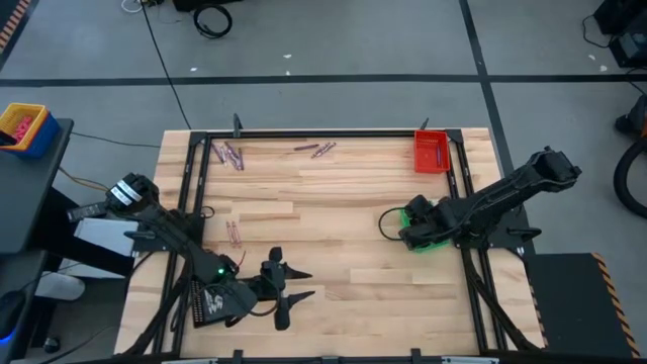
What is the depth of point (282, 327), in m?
0.70
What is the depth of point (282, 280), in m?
0.70
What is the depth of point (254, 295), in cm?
72.2
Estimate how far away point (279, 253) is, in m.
0.78
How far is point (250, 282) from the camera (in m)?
0.73
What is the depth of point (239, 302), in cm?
64.2
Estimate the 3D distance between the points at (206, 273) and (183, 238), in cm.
9.3
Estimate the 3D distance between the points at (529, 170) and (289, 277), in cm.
59.5
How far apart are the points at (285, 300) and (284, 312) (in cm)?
3.0
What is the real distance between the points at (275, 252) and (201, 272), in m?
0.17
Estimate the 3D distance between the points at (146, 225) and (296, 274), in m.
0.35
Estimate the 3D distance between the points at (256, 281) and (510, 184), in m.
0.60
